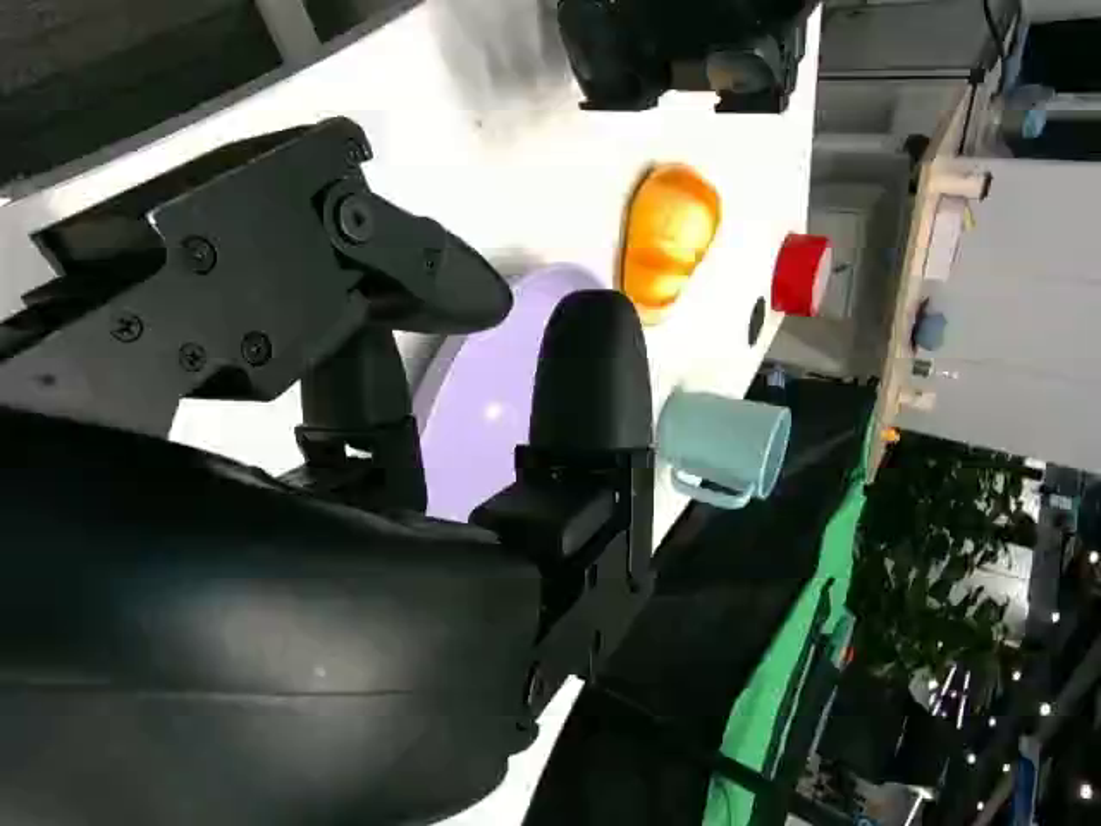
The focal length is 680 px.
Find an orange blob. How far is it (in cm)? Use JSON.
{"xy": [668, 234], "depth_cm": 42.7}
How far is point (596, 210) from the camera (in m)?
0.398
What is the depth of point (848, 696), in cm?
244.6
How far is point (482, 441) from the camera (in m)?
0.338
